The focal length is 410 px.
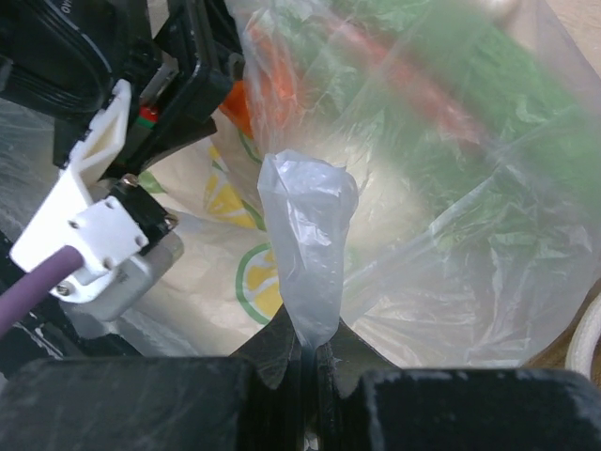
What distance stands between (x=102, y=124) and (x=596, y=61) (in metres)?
0.360

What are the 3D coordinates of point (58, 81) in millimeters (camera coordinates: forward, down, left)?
(164, -57, 95)

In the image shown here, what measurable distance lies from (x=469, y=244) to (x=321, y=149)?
0.118m

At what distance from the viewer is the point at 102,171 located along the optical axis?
161 mm

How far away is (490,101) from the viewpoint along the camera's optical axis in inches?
10.69

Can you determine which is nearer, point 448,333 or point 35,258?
point 35,258

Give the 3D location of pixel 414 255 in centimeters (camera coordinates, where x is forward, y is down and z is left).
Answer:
(26.9, 2.0, -7.6)

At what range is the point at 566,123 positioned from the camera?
0.861 ft

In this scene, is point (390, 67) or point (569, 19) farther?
point (569, 19)

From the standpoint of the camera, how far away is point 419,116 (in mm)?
276

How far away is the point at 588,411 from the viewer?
30 millimetres

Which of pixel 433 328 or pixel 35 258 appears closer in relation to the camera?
pixel 35 258

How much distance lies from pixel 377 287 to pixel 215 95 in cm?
16.4

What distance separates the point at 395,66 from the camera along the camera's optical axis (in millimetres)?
279

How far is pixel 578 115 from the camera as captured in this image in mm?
265

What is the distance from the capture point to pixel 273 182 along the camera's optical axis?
9.4 centimetres

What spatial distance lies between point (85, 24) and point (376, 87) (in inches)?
7.13

